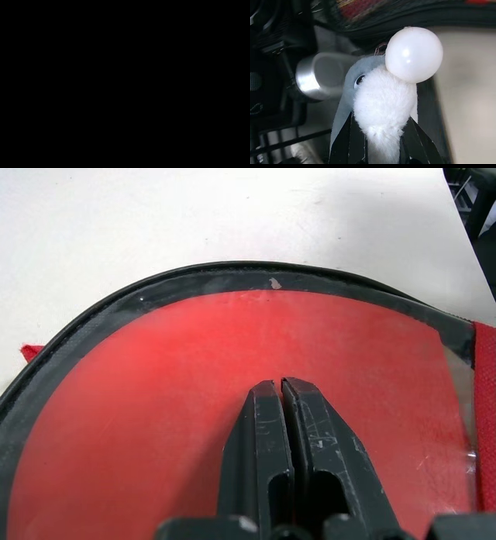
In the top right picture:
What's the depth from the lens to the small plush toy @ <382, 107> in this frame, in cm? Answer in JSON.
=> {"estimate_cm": 6.7}
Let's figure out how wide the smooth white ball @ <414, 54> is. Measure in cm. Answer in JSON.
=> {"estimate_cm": 2.2}
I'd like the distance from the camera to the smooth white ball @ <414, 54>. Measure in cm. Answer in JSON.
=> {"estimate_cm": 6.2}
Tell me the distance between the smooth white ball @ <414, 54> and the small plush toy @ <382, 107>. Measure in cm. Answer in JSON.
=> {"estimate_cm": 2.3}
